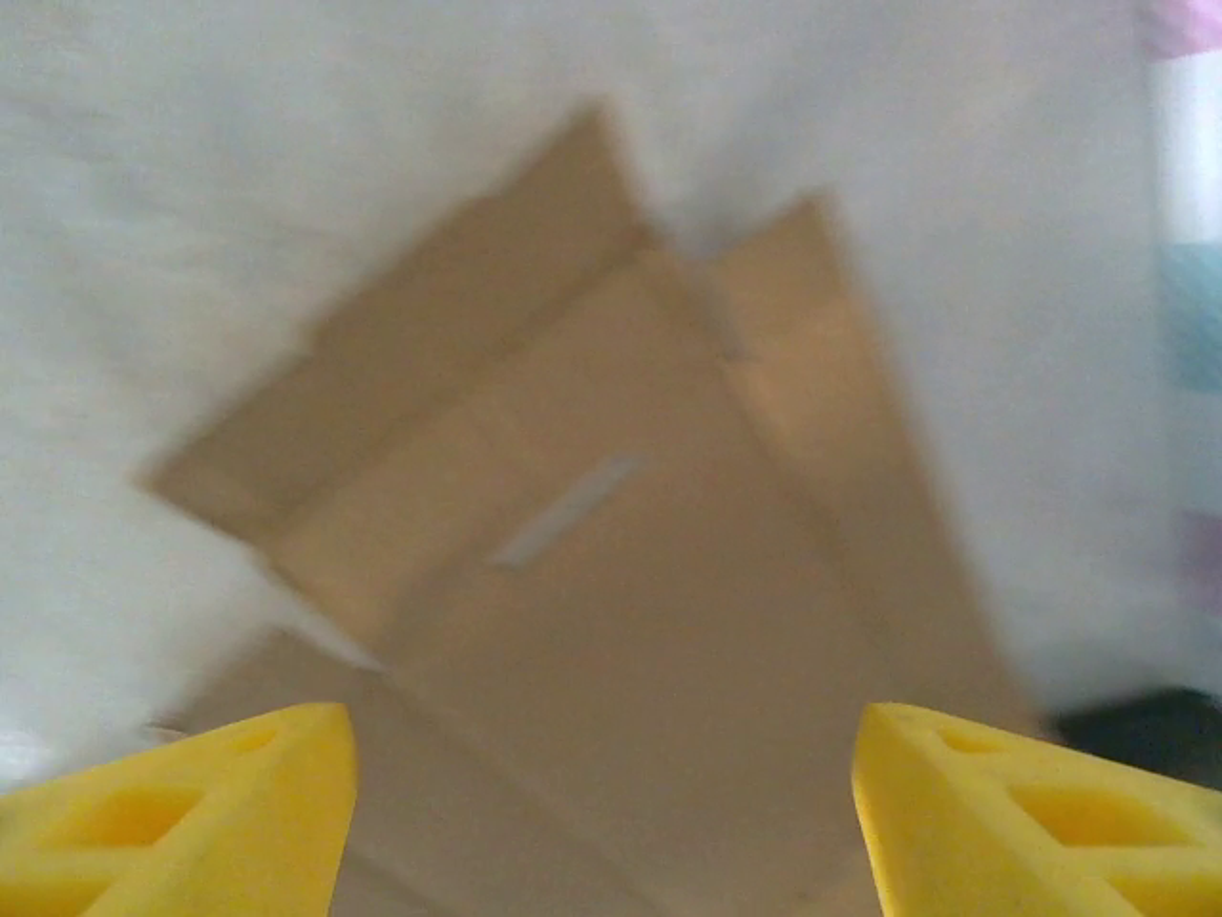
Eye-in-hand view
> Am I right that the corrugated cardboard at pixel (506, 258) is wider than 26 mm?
yes
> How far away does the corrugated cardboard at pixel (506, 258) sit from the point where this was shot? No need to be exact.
About 220 mm.
